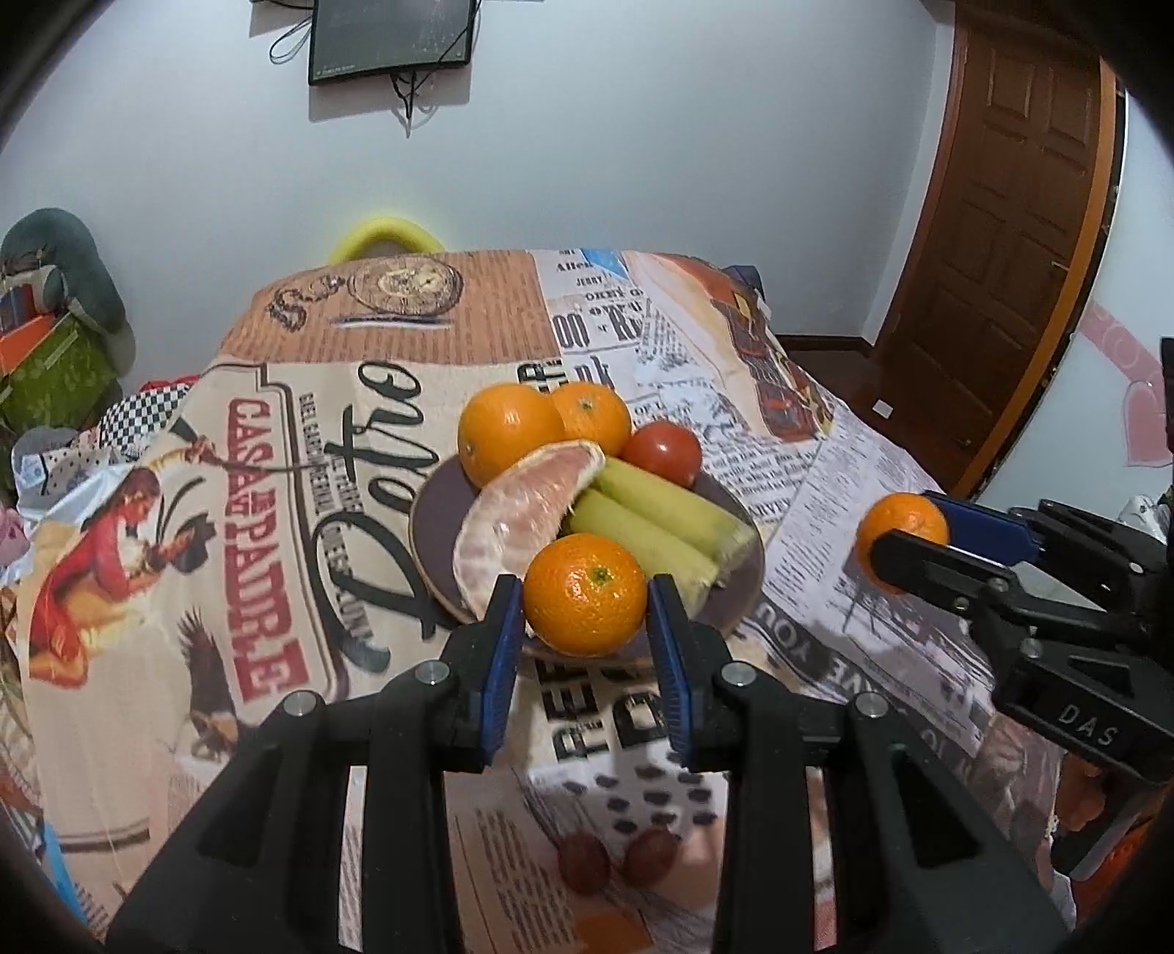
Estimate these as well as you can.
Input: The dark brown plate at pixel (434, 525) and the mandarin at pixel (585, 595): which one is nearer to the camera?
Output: The closer one is the mandarin.
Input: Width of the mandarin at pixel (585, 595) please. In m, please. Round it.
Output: 0.03m wide.
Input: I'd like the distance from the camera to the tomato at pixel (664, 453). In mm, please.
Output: Around 270mm.
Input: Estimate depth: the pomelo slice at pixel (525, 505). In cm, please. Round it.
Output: About 20cm from the camera.
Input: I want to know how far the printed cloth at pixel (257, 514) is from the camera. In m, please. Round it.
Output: Close to 0.23m.
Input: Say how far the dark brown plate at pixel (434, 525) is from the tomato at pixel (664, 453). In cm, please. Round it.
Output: ~14cm
